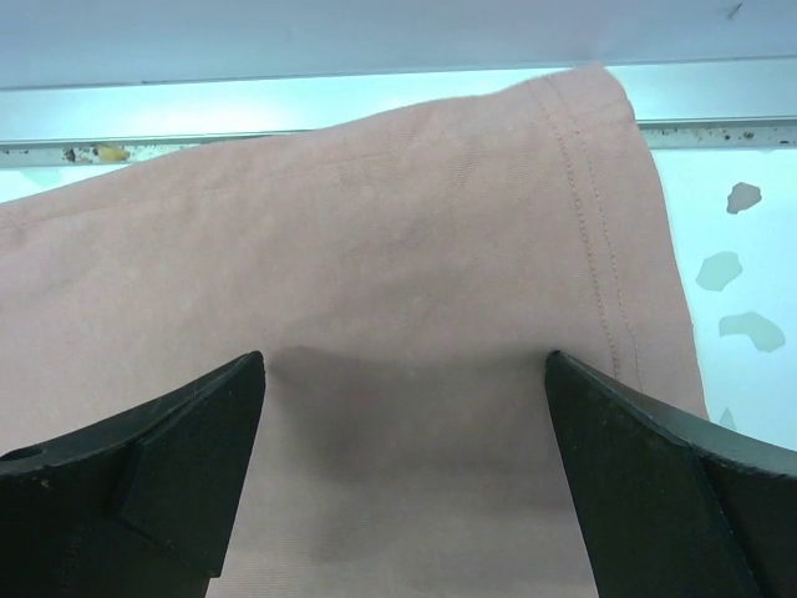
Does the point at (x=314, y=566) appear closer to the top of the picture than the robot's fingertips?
no
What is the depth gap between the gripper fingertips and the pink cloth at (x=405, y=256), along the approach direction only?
3.0 centimeters
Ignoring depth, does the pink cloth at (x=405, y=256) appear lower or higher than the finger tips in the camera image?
higher
